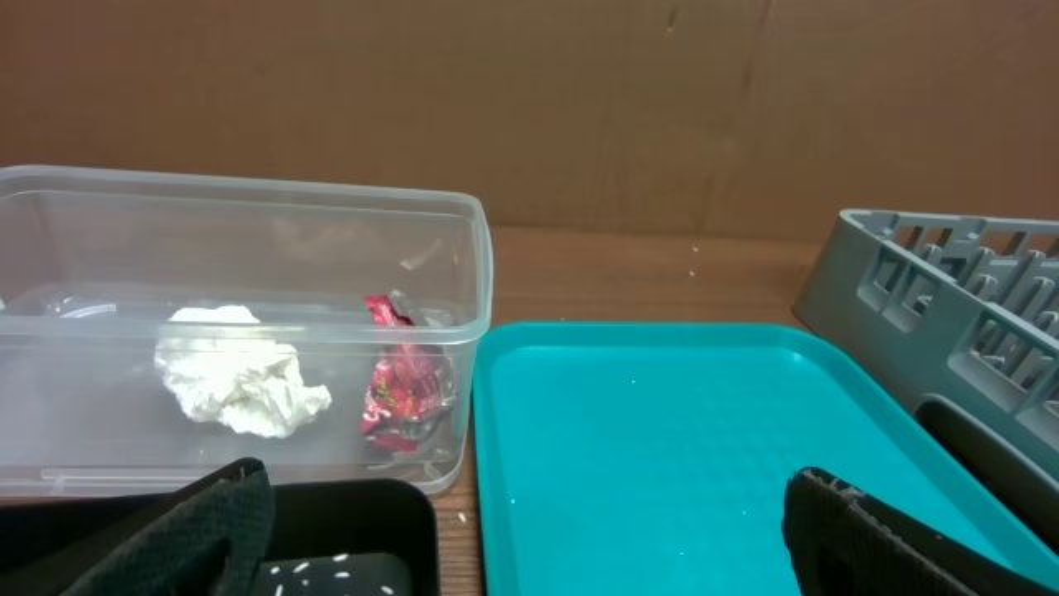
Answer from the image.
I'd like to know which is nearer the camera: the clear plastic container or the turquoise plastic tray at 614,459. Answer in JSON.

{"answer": "turquoise plastic tray"}

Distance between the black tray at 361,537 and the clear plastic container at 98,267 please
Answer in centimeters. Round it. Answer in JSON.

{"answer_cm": 30}

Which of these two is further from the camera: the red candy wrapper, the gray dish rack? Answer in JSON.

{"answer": "gray dish rack"}

